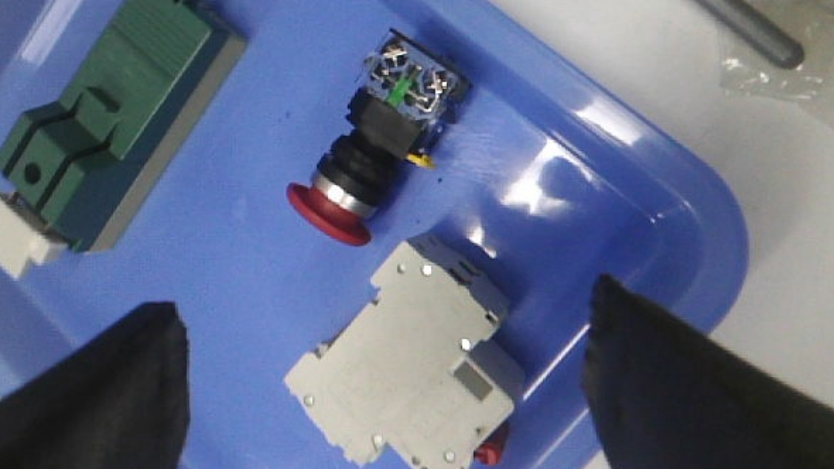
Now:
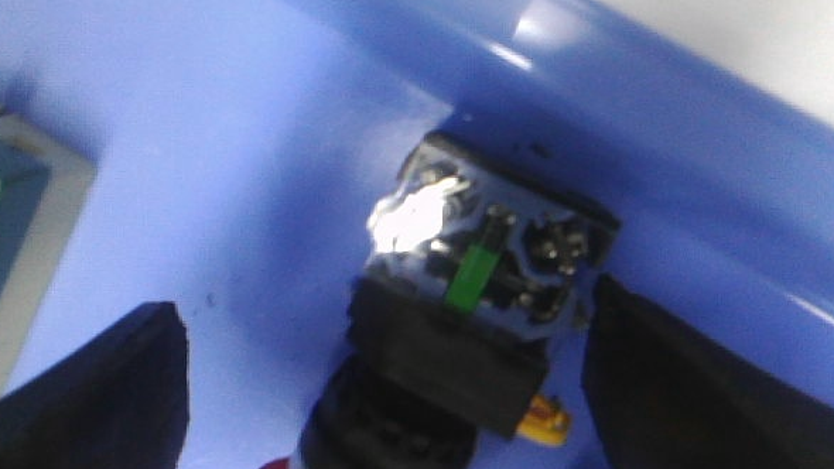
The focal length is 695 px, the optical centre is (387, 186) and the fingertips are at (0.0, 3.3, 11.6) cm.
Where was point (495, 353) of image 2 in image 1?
[403, 120]
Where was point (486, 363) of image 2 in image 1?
[399, 124]
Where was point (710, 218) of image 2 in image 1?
[510, 91]
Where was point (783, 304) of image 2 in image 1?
[533, 131]
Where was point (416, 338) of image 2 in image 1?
[373, 110]
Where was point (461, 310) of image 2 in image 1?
[393, 103]
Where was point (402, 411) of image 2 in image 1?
[363, 148]
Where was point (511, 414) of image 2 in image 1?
[406, 146]
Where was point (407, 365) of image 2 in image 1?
[368, 122]
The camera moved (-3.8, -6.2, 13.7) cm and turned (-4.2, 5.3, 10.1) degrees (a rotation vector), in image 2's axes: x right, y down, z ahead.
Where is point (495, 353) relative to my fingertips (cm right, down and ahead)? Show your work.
In image 1: (403, 120)
Lens distortion: small
Without the rotation = (403, 120) rotated by (4.2, -5.3, -10.1) degrees = (322, 72)
Shift in y = 72 − 353 = -281 px
Pixels from centre = 72 − 186 = -114 px
Depth = (focal length × move down − pixels from centre × move ahead) / shift = (695 × (-6.2) − (-114) × 13.7) / (-281) = (-4309 − (-1561.8)) / (-281) = -2747.2 / (-281) = 9.8 cm
Right of the camera = (x − centre x) × depth / focal length = (495 − 387) × 9.8 / 695 = 1.5 cm
Down from the camera = (y − centre y) × depth / focal length = (353 − 186) × 9.8 / 695 = 2.4 cm
From the fingertips = (right, down, depth) − fingertips = (1.5, 2.4, 9.8) − (0.0, 3.3, 11.6) = (1.5, -0.9, -1.8) cm
Would the fingertips close on that exact spot? maybe
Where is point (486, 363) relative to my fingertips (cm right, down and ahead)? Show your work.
In image 1: (399, 124)
Lens distortion: small
Without the rotation = (399, 124) rotated by (4.2, -5.3, -10.1) degrees = (319, 77)
Shift in y = 77 − 363 = -286 px
Pixels from centre = 77 − 186 = -109 px
Depth = (focal length × move down − pixels from centre × move ahead) / shift = (695 × (-6.2) − (-109) × 13.7) / (-286) = (-4309 − (-1493.3)) / (-286) = -2815.7 / (-286) = 9.8 cm
Right of the camera = (x − centre x) × depth / focal length = (486 − 387) × 9.8 / 695 = 1.4 cm
Down from the camera = (y − centre y) × depth / focal length = (363 − 186) × 9.8 / 695 = 2.5 cm
From the fingertips = (right, down, depth) − fingertips = (1.4, 2.5, 9.8) − (0.0, 3.3, 11.6) = (1.4, -0.8, -1.8) cm
Would the fingertips close on that exact spot? maybe
